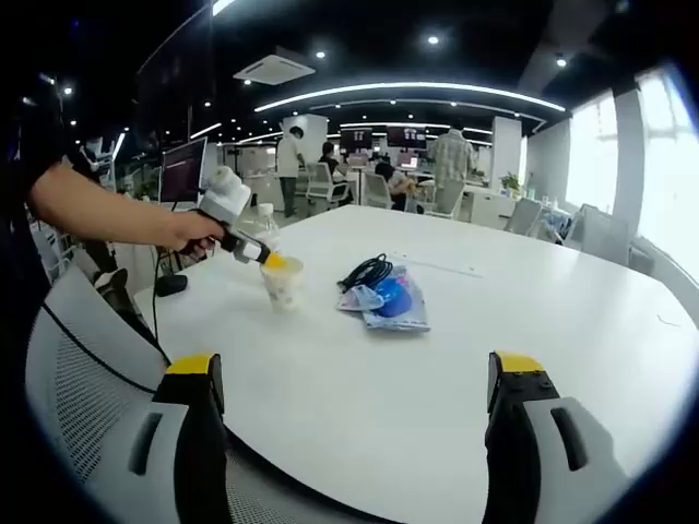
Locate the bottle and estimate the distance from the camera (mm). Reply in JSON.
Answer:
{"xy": [268, 227], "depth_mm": 456}

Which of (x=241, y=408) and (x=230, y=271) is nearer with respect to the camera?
(x=241, y=408)

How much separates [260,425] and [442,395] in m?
0.229

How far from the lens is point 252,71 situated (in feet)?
7.199

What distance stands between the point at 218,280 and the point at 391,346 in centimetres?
43.4

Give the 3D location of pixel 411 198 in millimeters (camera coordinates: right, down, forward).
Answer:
(649, -673, 2504)

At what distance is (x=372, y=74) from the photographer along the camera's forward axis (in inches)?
126.49

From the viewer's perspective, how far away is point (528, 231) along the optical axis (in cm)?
107.6

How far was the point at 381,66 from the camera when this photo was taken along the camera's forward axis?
2867mm

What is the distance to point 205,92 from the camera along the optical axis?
2.784 m

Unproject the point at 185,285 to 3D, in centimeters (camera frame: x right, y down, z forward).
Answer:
(-40.7, 6.8, 44.6)

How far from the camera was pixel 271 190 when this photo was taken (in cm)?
442.4

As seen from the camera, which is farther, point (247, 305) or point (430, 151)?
point (430, 151)

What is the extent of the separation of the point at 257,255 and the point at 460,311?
0.386 m

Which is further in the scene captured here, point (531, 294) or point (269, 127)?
point (269, 127)

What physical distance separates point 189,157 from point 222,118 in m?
5.653

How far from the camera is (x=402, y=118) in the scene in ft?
16.694

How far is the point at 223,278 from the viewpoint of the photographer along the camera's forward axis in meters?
0.509
